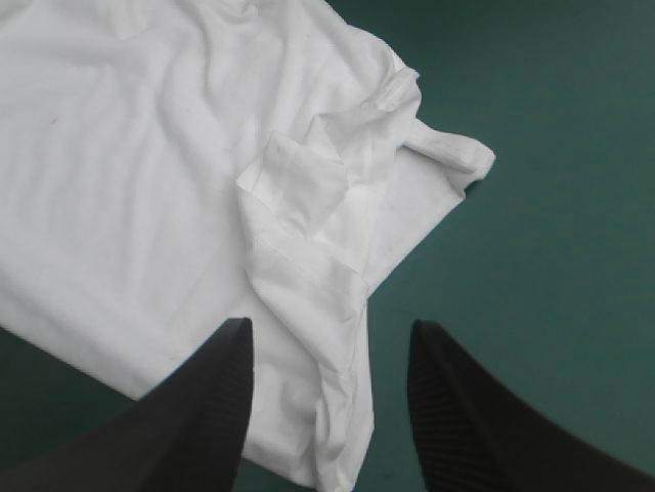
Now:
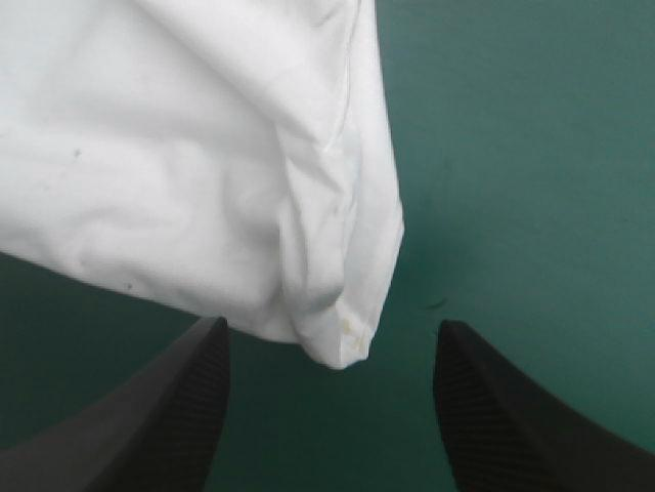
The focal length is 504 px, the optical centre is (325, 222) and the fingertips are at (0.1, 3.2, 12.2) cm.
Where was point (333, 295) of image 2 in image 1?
[340, 449]
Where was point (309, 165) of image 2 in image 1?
[333, 383]
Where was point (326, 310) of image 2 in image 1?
[333, 461]
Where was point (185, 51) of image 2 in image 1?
[277, 322]
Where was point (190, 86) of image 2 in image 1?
[277, 339]
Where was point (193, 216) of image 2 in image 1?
[265, 405]
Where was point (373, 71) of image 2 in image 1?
[364, 344]
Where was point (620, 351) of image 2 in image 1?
out of view
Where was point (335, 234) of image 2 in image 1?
[343, 417]
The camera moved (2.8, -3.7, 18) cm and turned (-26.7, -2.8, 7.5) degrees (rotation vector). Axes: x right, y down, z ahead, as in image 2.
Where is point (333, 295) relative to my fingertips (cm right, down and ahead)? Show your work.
In image 1: (340, 449)
Lens distortion: small
Corrected for the turn = (340, 449) rotated by (26.7, 2.8, -7.5) degrees = (375, 196)
Parallax in y = 196 - 295 = -99 px
Pixels from centre = 196 - 222 = -26 px
Depth = (focal length * move down - pixels from centre * move ahead) / parallax = (504 * (-3.7) - (-26) * 18) / (-99) = (-1864.8 - (-468)) / (-99) = -1396.8 / (-99) = 14.1 cm
Right of the camera = (x - centre x) * depth / focal length = (333 - 325) * 14.1 / 504 = 0.2 cm
Down from the camera = (y - centre y) * depth / focal length = (295 - 222) * 14.1 / 504 = 2.0 cm
Offset = (right, down, depth) - fingertips = (0.2, 2.0, 14.1) - (0.1, 3.2, 12.2) = (0.1, -1.2, 1.9) cm
Between the fingers? no
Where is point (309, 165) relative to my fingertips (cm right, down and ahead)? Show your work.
In image 1: (333, 383)
Lens distortion: small
Corrected for the turn = (333, 383) rotated by (26.7, 2.8, -7.5) degrees = (362, 139)
Parallax in x = 362 - 309 = 53 px
Pixels from centre = 362 - 325 = 37 px
Depth = (focal length * move right - pixels from centre * move ahead) / parallax = (504 * 2.8 - 37 * 18) / 53 = (1411.2 - 666) / 53 = 745.2 / 53 = 14.1 cm
Right of the camera = (x - centre x) * depth / focal length = (309 - 325) * 14.1 / 504 = -0.4 cm
Down from the camera = (y - centre y) * depth / focal length = (165 - 222) * 14.1 / 504 = -1.6 cm
Offset = (right, down, depth) - fingertips = (-0.4, -1.6, 14.1) - (0.1, 3.2, 12.2) = (-0.5, -4.8, 1.9) cm
Between the fingers? no
